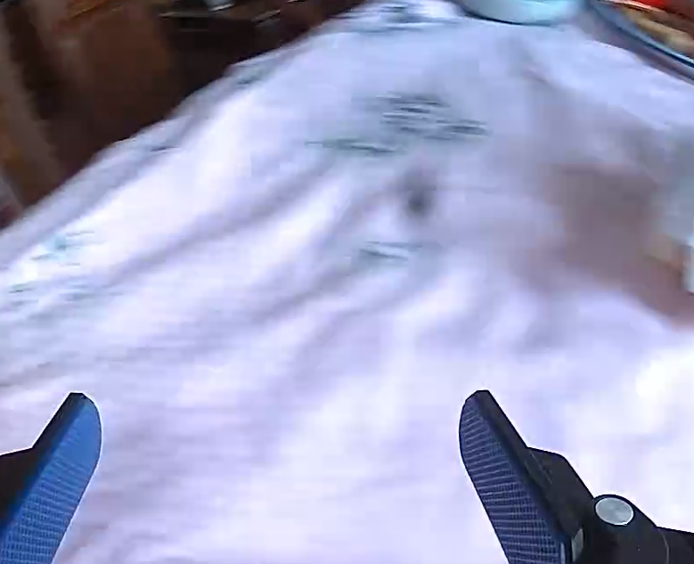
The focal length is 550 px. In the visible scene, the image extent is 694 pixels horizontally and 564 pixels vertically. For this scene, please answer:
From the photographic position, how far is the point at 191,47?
1744 millimetres

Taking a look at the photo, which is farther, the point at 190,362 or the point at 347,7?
the point at 347,7

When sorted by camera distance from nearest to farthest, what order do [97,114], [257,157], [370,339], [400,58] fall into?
[370,339], [257,157], [400,58], [97,114]

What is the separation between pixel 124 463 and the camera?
0.689ft

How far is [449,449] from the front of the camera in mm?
212

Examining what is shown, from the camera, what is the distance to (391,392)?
0.760ft

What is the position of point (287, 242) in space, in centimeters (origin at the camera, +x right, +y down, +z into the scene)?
(-3.3, -2.2, 30.1)

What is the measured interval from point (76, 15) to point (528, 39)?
0.648 m

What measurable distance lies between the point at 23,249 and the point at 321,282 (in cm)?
18.0

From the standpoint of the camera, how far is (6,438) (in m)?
0.209

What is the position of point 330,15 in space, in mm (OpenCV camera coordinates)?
(-42, -943, 1791)

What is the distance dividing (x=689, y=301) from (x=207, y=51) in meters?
1.793

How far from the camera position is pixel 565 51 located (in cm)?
44.7

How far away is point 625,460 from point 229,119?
310 millimetres

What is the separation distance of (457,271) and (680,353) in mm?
122

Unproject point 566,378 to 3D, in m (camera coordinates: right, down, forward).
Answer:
(0.098, 0.043, 0.228)

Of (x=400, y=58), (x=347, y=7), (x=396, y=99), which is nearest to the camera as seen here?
(x=396, y=99)

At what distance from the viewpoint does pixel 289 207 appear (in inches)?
12.54

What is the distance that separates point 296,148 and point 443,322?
17.2 cm

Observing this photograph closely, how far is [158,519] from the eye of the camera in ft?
0.636

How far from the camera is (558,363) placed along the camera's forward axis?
23.4 centimetres

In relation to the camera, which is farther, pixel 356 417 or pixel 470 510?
pixel 356 417

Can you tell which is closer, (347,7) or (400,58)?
(400,58)
